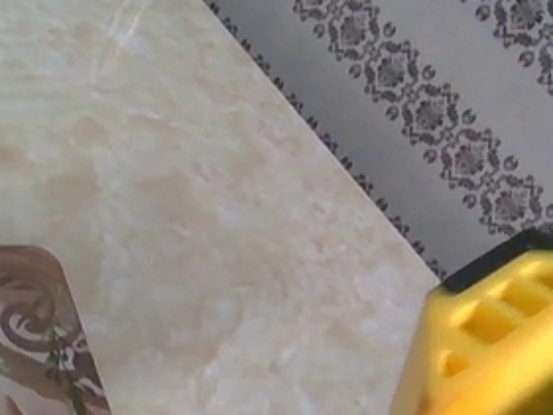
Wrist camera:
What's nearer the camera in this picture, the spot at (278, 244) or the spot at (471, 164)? spot at (278, 244)
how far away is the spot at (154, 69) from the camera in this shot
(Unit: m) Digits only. 0.695
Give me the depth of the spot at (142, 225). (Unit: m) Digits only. 0.559
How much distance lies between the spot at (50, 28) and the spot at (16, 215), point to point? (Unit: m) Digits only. 0.213
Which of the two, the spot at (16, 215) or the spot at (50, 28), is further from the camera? spot at (50, 28)
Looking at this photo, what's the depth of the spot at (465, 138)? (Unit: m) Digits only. 0.758
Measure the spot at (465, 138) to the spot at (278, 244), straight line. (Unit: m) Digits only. 0.241
